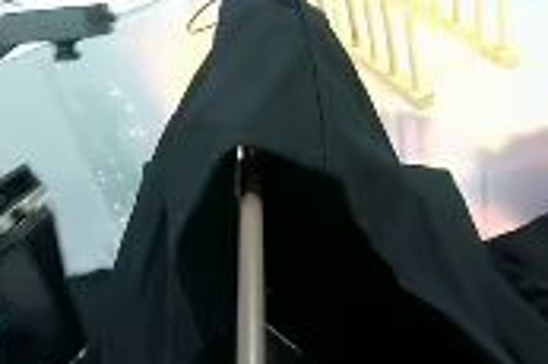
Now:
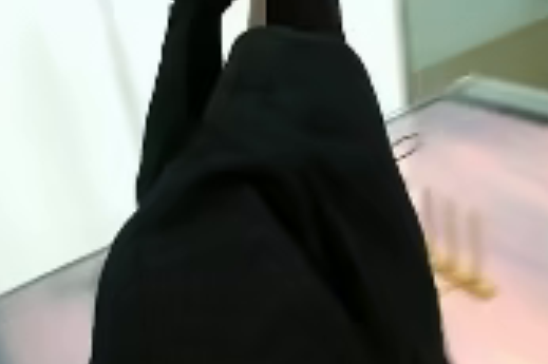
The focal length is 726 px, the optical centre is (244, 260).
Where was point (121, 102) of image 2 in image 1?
out of view
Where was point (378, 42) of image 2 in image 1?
out of view
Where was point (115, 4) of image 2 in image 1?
out of view
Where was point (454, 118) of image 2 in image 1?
out of view
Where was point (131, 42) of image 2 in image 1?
out of view
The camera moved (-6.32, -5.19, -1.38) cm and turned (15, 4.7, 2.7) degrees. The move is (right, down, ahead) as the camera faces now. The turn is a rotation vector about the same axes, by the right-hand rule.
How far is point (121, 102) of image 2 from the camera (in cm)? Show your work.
Match in image 1: out of view, so can't triangulate
Depth by eye ~ 101.7 cm
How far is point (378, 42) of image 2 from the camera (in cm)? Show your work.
Match in image 1: out of view, so can't triangulate
Depth by eye ~ 122.3 cm
